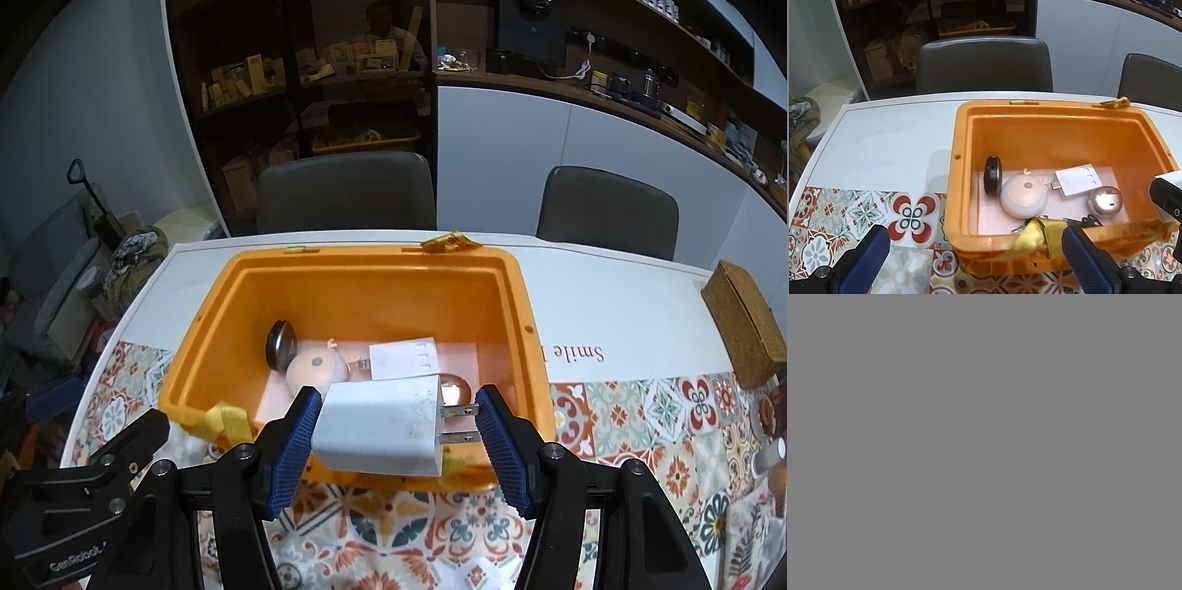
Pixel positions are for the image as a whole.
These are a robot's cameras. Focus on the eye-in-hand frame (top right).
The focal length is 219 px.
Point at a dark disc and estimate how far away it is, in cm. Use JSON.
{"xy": [993, 175], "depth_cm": 30.9}
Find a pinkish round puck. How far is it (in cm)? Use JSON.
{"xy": [1025, 196], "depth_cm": 30.5}
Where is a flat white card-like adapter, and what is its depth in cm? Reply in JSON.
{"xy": [1080, 180], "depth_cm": 33.0}
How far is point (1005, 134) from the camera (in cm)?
30.6
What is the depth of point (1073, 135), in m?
0.303
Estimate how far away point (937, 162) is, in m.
0.413
